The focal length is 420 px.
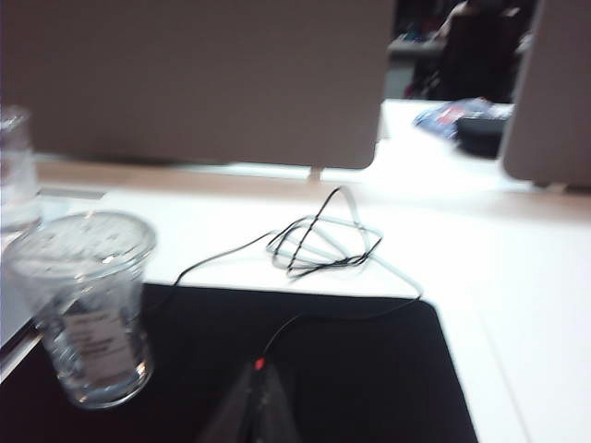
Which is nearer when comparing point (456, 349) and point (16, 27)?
point (456, 349)

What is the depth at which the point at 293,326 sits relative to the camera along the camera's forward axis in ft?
1.287

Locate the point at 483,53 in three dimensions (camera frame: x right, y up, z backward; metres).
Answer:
(1.226, 1.123, -2.835)

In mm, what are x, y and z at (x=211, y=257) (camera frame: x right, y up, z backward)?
(-107, -44, -506)

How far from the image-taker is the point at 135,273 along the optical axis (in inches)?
10.68

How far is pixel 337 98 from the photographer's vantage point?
0.664m

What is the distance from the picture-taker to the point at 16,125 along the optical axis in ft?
1.615

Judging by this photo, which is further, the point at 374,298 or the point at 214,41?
the point at 214,41

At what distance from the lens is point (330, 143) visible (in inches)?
27.55

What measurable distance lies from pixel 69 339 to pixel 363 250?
1.129 ft

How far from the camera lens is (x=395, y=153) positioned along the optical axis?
887mm

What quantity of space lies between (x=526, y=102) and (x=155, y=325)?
601mm

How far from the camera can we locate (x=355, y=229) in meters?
0.579

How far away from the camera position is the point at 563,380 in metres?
0.347

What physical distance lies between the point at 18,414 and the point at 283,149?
1.705 feet

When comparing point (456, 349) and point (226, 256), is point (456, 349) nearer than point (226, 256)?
Yes

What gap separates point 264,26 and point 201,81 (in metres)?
0.134

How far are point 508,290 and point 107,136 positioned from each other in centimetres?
67.5

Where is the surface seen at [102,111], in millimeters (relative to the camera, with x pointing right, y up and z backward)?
(-342, 188, -726)

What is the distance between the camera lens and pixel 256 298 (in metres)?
0.429

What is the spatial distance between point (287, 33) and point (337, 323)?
17.55 inches

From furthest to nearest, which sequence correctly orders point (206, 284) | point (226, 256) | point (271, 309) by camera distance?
point (226, 256)
point (206, 284)
point (271, 309)

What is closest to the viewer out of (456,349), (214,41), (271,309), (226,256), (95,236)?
(95,236)
